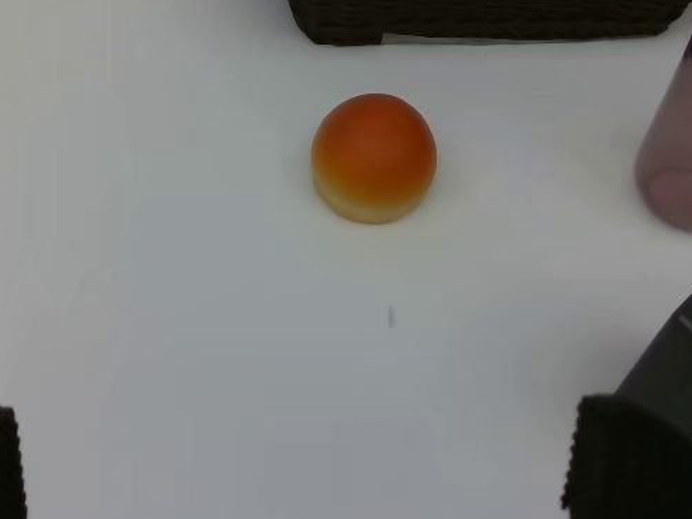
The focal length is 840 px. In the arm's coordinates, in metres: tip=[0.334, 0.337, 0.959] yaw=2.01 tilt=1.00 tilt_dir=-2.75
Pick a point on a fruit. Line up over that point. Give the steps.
Fruit: pixel (374, 158)
Spot straight below the gripper: below the picture
Offset right in the picture ≈ 0.067 m
Offset up in the picture ≈ 0.219 m
Picture right, in the arm's axes = (cos(yaw), sin(yaw)) = (cos(2.01), sin(2.01)) = (-0.425, 0.905)
Picture up, in the arm's axes = (-sin(yaw), cos(yaw)) = (-0.905, -0.425)
Move = offset right · picture right + offset up · picture up = 0.067 · (-0.425, 0.905) + 0.219 · (-0.905, -0.425) = (-0.227, -0.032) m
Target = tip + move = (0.334, 0.337) + (-0.227, -0.032) = (0.107, 0.305) m
Distance to move = √((-0.227)² + (-0.032)²) = 0.229 m
Lined up already (within 0.02 m)? 0.229 ≥ 0.02, so no
